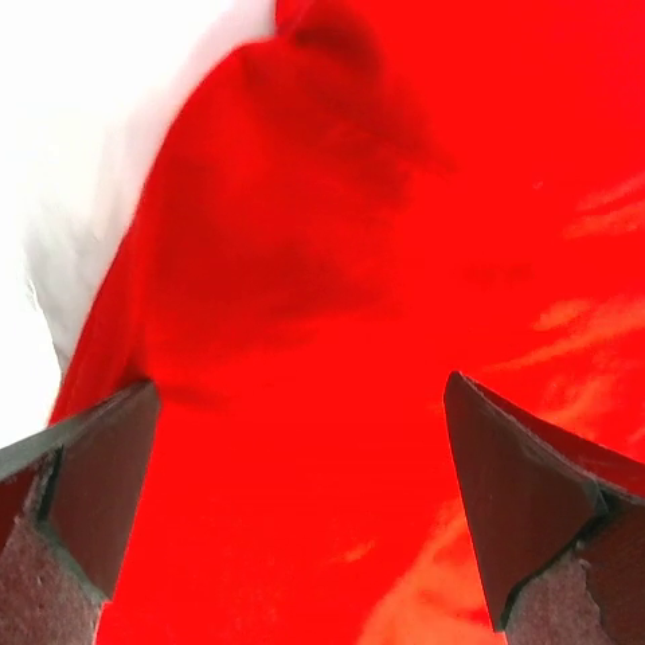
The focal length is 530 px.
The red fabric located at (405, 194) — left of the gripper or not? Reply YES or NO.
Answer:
NO.
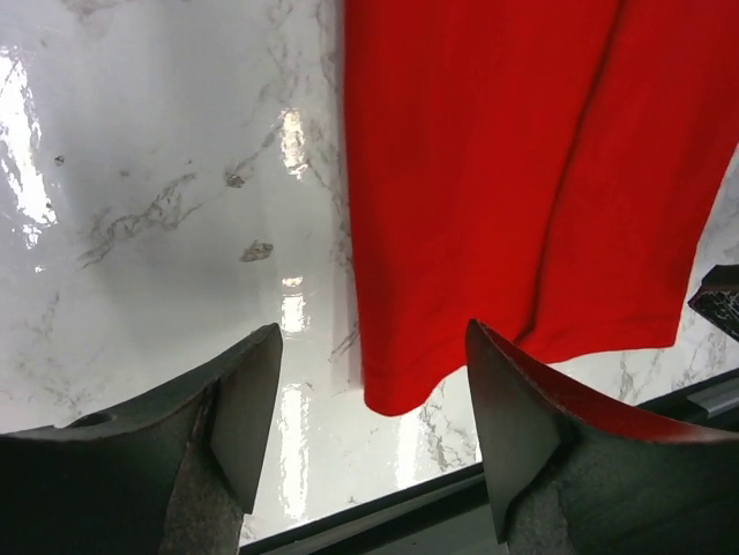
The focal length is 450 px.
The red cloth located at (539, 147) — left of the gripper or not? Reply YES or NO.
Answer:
NO.
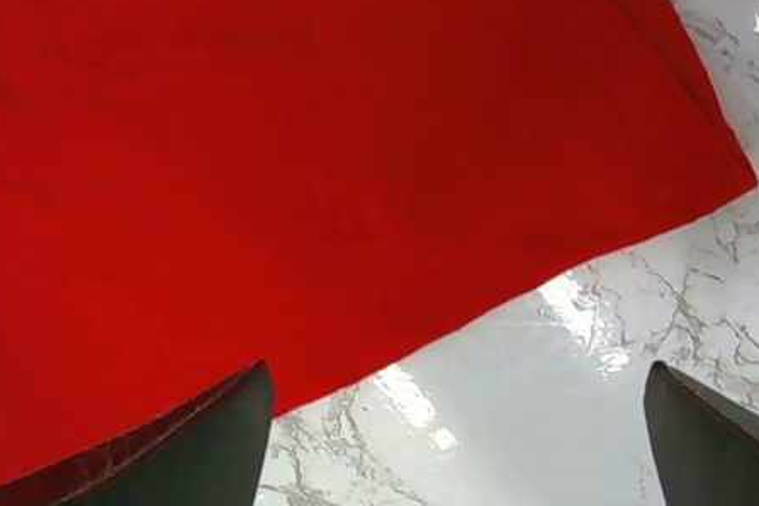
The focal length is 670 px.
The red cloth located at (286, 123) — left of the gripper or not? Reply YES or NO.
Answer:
YES.
